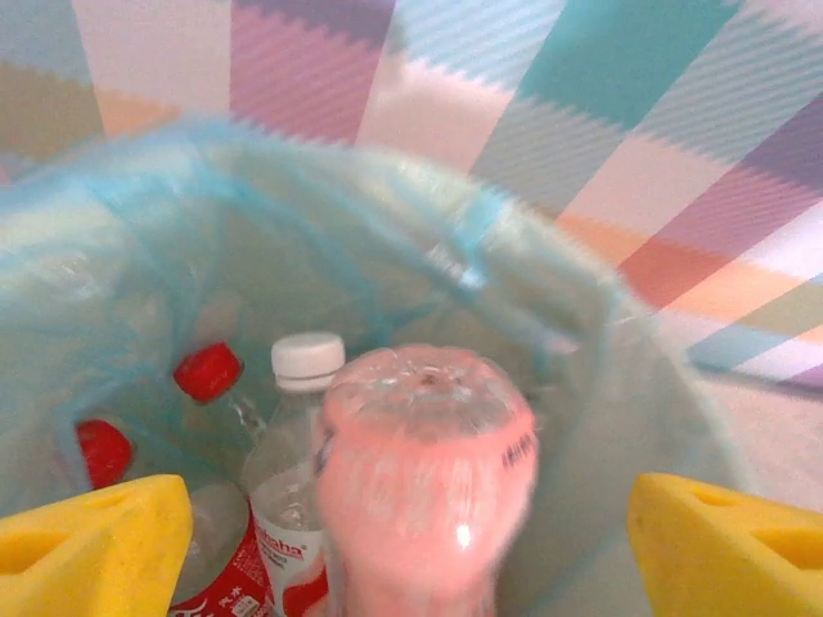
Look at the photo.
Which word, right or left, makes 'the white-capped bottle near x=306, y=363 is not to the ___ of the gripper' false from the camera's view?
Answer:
left
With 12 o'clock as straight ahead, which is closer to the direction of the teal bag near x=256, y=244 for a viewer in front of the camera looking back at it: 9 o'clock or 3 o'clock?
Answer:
3 o'clock
